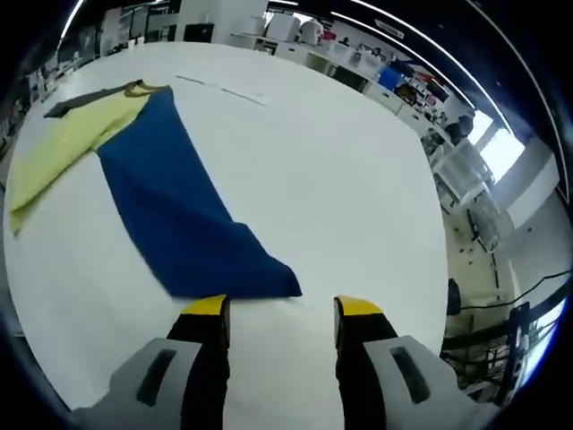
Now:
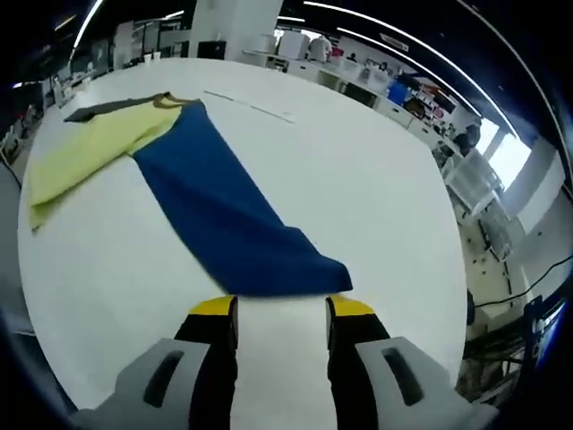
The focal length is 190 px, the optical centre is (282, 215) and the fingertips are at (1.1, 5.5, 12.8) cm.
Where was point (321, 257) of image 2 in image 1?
[269, 258]
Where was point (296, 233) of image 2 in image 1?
[243, 229]
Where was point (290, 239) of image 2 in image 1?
[239, 238]
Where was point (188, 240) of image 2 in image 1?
[139, 242]
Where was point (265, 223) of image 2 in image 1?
[213, 220]
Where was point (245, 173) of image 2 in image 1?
[200, 165]
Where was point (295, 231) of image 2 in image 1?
[241, 227]
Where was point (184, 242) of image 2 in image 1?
[136, 244]
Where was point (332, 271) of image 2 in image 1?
[279, 275]
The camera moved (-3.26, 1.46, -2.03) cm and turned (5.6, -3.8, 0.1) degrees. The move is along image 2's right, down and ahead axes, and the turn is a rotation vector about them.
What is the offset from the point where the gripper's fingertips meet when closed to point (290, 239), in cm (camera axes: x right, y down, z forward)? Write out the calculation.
In image 1: (239, 238)
Lens distortion: small
Corrected for the turn = (239, 238) rotated by (-5.6, 3.8, -0.1) degrees = (252, 257)
Parallax in x = 252 − 290 = -38 px
Pixels from centre = 252 − 282 = -30 px
Depth = (focal length × move right − pixels from centre × move ahead) / parallax = (190 × (-3.26) − (-30) × (-2.03)) / (-38) = (-619.4 − 60.9) / (-38) = -680.3 / (-38) = 17.9 cm
Right of the camera = (x − centre x) × depth / focal length = (290 − 282) × 17.9 / 190 = 0.8 cm
Down from the camera = (y − centre y) × depth / focal length = (239 − 215) × 17.9 / 190 = 2.3 cm
From the fingertips = (right, down, depth) − fingertips = (0.8, 2.3, 17.9) − (1.1, 5.5, 12.8) = (-0.3, -3.2, 5.1) cm
Between the fingers? no
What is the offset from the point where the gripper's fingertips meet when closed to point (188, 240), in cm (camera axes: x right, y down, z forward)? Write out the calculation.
In image 1: (139, 242)
Lens distortion: too large to triangulate
Depth by eye ≈ 15.8 cm
Right of the camera ≈ -8.6 cm
Down from the camera ≈ 2.3 cm
From the fingertips = (right, down, depth) − fingertips = (-8.6, 2.3, 15.8) − (1.1, 5.5, 12.8) = (-9.7, -3.2, 3.0) cm
Between the fingers? no
